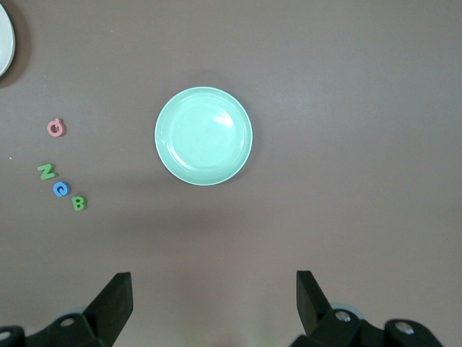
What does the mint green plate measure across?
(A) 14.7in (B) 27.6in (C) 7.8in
C

